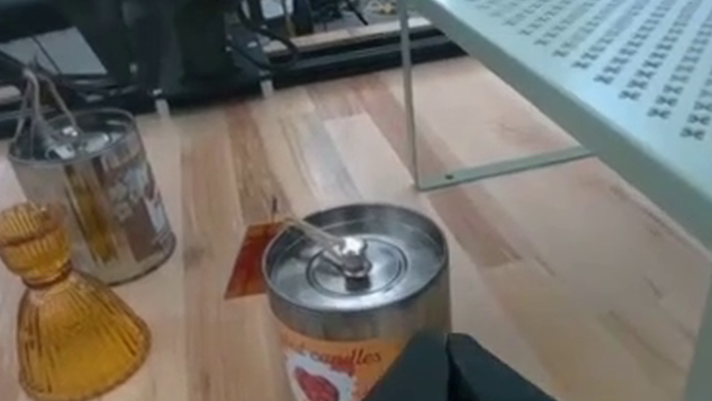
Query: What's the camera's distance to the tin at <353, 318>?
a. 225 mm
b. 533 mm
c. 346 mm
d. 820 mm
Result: a. 225 mm
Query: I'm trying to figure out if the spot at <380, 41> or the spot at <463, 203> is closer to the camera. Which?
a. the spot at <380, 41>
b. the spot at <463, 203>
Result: b. the spot at <463, 203>
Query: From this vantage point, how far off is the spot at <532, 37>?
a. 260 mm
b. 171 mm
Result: a. 260 mm
